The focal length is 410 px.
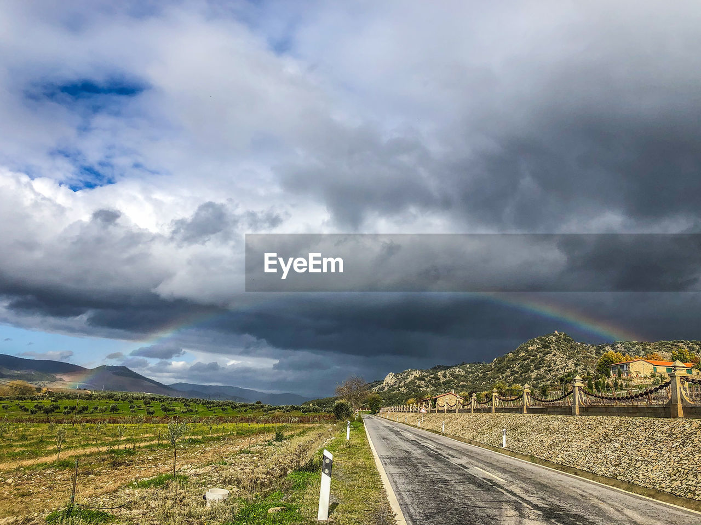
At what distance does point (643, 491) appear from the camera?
12.0 meters

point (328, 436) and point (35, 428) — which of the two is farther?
point (35, 428)

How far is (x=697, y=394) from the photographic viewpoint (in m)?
16.1

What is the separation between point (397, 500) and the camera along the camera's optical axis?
33.9 ft

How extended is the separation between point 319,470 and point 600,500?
947cm

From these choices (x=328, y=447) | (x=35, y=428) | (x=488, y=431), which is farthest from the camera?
(x=35, y=428)

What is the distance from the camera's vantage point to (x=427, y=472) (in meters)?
14.9

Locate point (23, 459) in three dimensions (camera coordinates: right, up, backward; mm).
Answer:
(-25404, -15311, -31969)

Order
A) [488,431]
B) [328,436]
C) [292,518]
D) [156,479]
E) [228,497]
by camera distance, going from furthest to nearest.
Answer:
1. [328,436]
2. [488,431]
3. [156,479]
4. [228,497]
5. [292,518]

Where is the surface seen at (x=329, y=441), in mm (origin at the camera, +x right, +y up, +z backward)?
(-1526, -12980, -29750)

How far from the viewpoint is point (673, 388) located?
16.2m

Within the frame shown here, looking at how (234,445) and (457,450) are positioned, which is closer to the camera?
(457,450)

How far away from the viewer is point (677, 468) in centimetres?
1214

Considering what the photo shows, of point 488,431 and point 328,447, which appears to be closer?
point 328,447

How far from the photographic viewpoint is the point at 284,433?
51594mm

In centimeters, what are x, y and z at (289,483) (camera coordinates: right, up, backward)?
(-204, -739, -1375)

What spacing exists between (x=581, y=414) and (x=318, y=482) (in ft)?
56.2

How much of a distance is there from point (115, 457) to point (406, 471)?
2628 cm

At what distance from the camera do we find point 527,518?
848cm

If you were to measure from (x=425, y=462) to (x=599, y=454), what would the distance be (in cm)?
679

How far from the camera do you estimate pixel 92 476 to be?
24.1m

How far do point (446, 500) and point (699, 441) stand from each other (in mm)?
8631

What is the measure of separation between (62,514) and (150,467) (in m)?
13.7
